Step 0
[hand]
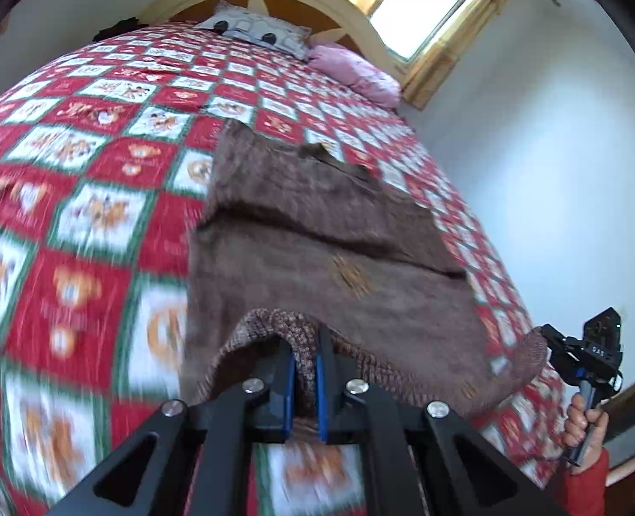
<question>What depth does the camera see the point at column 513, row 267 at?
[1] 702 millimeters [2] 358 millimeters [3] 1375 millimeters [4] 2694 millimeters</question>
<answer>[3]</answer>
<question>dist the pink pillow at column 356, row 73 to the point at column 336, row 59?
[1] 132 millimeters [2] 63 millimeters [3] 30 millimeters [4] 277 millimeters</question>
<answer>[1]</answer>
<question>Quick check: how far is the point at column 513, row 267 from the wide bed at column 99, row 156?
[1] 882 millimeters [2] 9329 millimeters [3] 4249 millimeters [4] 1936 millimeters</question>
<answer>[4]</answer>
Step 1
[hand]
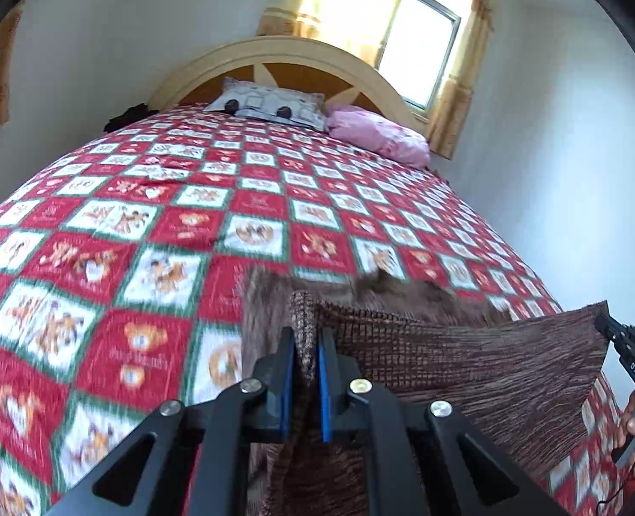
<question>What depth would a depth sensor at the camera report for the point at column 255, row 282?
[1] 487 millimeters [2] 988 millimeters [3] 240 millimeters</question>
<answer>[3]</answer>
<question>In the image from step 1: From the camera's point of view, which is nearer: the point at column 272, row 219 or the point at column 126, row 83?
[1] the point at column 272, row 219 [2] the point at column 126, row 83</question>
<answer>[1]</answer>
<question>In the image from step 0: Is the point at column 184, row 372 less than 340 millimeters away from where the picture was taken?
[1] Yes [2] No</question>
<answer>[1]</answer>
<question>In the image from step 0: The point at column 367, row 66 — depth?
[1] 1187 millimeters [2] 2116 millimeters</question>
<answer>[1]</answer>
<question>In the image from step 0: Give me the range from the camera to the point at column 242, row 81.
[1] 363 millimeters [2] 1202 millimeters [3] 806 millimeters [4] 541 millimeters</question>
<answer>[4]</answer>
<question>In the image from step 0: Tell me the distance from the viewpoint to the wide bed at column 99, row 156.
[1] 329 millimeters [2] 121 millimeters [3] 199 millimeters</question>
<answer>[3]</answer>
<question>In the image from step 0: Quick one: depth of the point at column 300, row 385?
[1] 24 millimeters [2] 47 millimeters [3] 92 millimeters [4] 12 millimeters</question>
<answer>[3]</answer>
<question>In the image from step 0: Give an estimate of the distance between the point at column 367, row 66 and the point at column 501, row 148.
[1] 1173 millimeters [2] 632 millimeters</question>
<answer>[1]</answer>
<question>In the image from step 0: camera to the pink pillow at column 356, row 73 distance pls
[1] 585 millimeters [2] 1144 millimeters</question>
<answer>[2]</answer>
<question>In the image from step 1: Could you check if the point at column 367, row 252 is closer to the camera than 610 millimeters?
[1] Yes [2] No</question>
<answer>[1]</answer>
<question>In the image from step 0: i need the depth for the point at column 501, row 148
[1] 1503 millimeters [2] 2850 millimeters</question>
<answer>[1]</answer>
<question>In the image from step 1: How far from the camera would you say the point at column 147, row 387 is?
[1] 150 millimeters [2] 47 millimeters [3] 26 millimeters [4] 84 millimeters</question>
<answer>[1]</answer>
